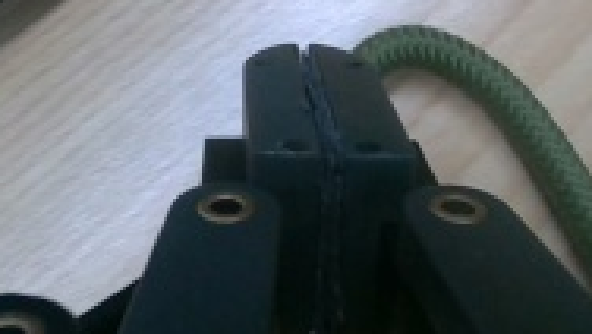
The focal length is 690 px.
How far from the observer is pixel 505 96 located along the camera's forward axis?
0.115 metres

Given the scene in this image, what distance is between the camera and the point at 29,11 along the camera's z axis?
0.118 m

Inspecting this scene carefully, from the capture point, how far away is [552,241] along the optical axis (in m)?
0.115

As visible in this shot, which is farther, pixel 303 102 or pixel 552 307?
pixel 303 102

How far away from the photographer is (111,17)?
4.67 inches

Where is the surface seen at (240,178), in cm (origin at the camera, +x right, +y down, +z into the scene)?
(-0.7, 0.1, 9.1)

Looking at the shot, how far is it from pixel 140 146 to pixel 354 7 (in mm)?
45

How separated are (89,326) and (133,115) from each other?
0.055 meters

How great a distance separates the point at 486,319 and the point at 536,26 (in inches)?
2.95

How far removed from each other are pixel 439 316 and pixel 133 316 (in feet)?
0.097

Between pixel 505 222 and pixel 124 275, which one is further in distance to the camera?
pixel 124 275

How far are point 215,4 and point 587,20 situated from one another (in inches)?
2.60

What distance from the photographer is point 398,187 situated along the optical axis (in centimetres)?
8.1

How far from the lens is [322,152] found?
0.081 meters

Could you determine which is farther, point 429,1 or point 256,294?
point 429,1

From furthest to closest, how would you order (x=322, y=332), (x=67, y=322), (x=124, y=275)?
(x=124, y=275), (x=322, y=332), (x=67, y=322)

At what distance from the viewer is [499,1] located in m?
0.122

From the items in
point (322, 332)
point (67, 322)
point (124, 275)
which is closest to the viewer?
point (67, 322)

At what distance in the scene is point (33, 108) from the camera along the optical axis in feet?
0.377

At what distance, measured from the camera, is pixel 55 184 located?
113mm

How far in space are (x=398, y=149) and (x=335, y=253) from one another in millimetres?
15

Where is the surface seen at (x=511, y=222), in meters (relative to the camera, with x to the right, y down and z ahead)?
(0.023, 0.006, 0.076)

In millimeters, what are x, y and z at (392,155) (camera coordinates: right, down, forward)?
(11, -1, 80)
